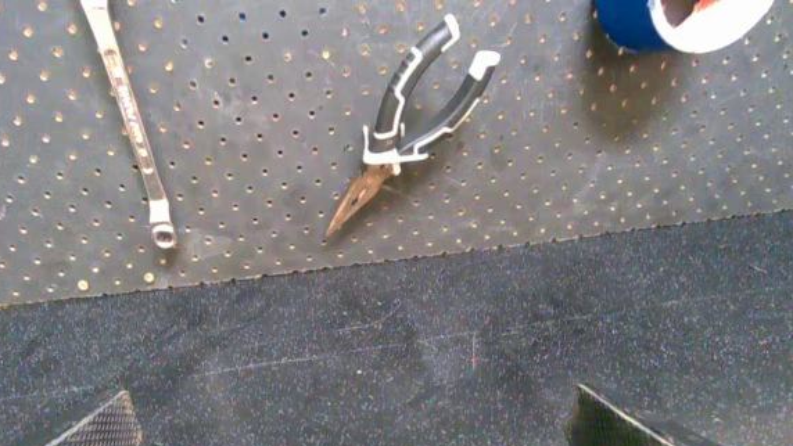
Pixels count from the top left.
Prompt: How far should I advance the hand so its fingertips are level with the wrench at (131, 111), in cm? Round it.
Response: 22 cm

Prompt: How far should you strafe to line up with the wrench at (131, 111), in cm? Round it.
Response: 15 cm to the left

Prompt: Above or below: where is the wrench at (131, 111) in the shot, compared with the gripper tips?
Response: above

